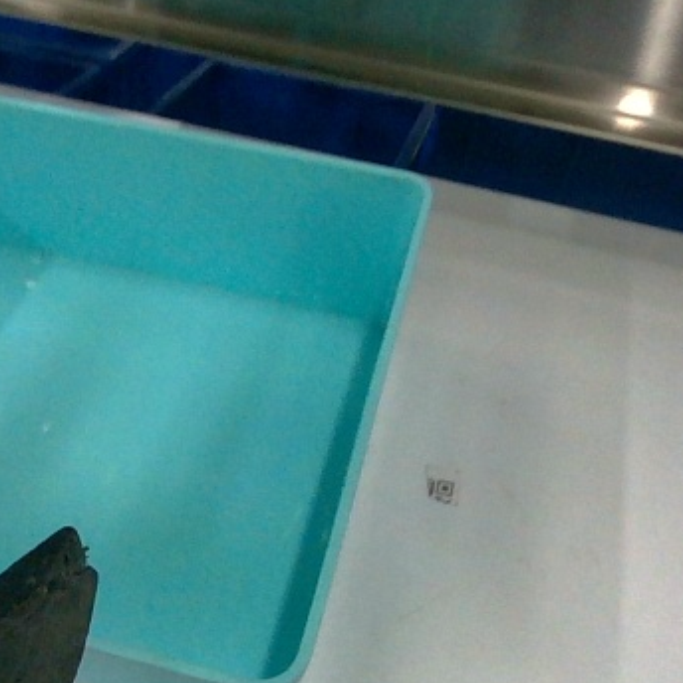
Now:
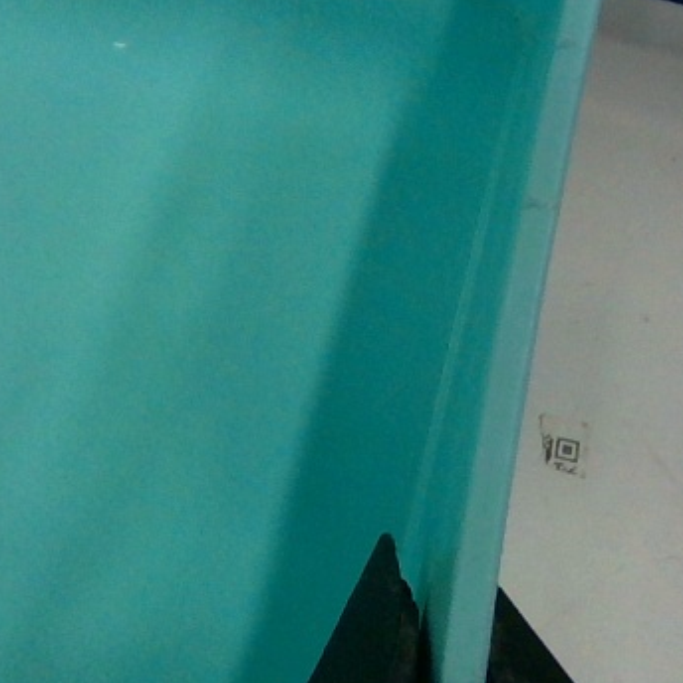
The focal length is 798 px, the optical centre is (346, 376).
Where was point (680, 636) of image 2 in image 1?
[524, 605]
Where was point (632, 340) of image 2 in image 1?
[491, 416]
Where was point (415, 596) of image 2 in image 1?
on the gripper
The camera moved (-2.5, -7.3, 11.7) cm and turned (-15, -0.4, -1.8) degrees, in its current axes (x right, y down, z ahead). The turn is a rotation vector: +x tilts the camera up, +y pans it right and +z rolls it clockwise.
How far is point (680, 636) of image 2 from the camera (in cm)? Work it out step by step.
Same point in image 1: (524, 605)
Lens distortion: small
Without the rotation = (524, 605) rotated by (15, 0.4, 1.8) degrees = (519, 396)
Parallax in y = 396 - 636 = -240 px
Pixels from centre = 396 - 376 = 20 px
Depth = (focal length · move down - pixels from centre · move ahead) / parallax = (798 · (-7.3) - 20 · 11.7) / (-240) = (-5825.4 - 234) / (-240) = -6059.4 / (-240) = 25.2 cm
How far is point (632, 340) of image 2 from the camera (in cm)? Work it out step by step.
Same point in image 1: (491, 416)
Lens distortion: small
Without the rotation = (491, 416) rotated by (15, 0.4, 1.8) degrees = (502, 209)
Parallax in y = 209 - 340 = -131 px
Pixels from centre = 209 - 376 = -167 px
Depth = (focal length · move down - pixels from centre · move ahead) / parallax = (798 · (-7.3) - (-167) · 11.7) / (-131) = (-5825.4 - (-1953.9)) / (-131) = -3871.5 / (-131) = 29.6 cm
